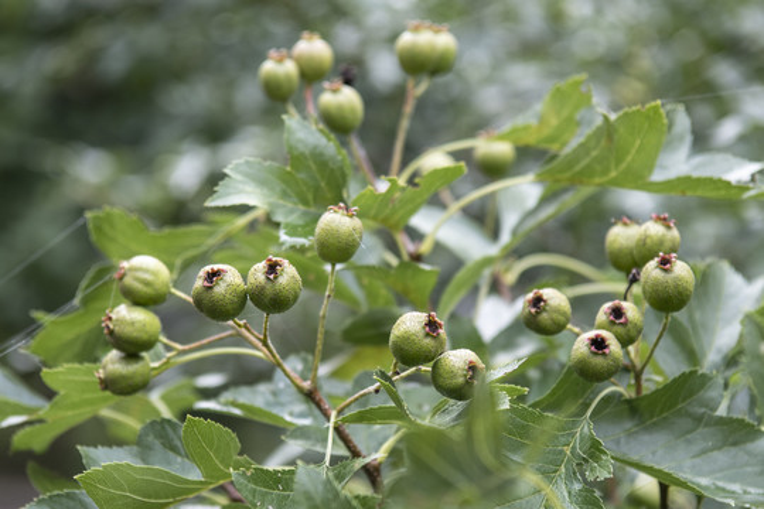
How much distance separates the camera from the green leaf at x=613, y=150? Approximately 33.3 centimeters
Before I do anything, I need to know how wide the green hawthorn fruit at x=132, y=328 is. Approximately 1.1 centimeters
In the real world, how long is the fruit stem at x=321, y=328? Approximately 2.8 centimeters
